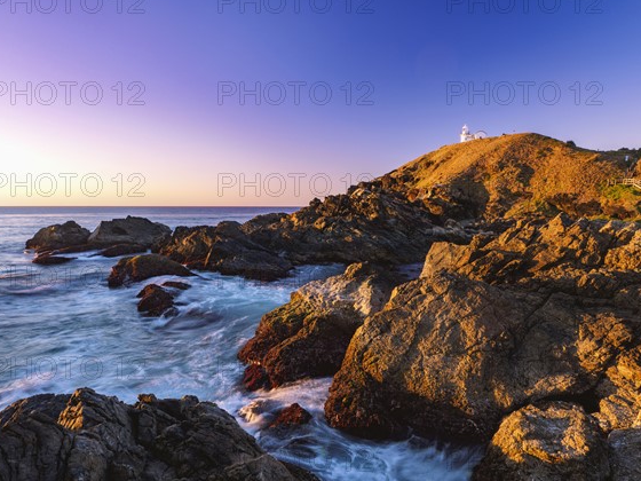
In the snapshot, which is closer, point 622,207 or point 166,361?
point 166,361

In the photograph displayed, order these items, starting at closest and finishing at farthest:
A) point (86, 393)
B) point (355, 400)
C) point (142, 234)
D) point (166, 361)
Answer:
point (86, 393), point (355, 400), point (166, 361), point (142, 234)

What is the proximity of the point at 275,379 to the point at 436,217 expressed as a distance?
46736 mm

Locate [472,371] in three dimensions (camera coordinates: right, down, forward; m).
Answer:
(4.02, 3.48, 9.59)

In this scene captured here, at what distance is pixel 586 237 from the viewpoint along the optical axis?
1292 cm

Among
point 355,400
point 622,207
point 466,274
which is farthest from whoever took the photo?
point 622,207

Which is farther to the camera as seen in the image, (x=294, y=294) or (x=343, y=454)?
(x=294, y=294)

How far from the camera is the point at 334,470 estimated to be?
917 cm

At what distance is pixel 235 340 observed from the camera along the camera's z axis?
19114 mm

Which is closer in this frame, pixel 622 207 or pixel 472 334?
pixel 472 334

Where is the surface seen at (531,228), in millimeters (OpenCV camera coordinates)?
(8766, -490, 15032)

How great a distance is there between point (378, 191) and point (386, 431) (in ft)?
158

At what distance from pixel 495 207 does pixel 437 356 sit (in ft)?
190

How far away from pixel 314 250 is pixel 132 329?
21.9 metres

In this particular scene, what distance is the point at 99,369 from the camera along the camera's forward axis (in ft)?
53.9

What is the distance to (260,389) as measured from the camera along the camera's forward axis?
13466 millimetres

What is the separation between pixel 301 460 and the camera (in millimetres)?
9402

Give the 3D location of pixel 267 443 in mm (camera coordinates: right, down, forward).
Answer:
(-1466, 5619, 10116)

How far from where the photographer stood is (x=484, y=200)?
6419cm

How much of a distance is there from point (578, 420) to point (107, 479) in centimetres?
892

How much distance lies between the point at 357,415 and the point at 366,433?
0.52m

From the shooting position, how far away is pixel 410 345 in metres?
10.6

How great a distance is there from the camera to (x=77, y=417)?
6729 mm
